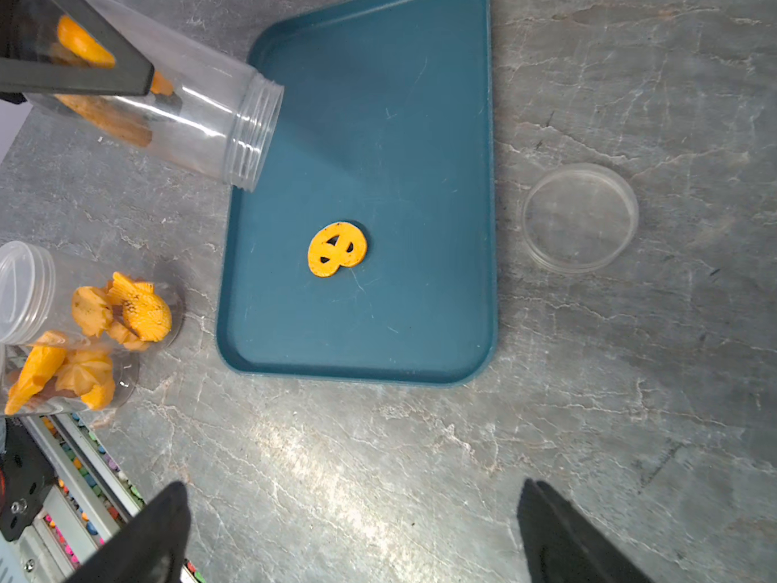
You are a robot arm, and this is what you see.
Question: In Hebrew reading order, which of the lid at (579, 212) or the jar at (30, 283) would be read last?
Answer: The jar

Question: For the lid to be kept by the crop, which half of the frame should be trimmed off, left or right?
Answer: Left

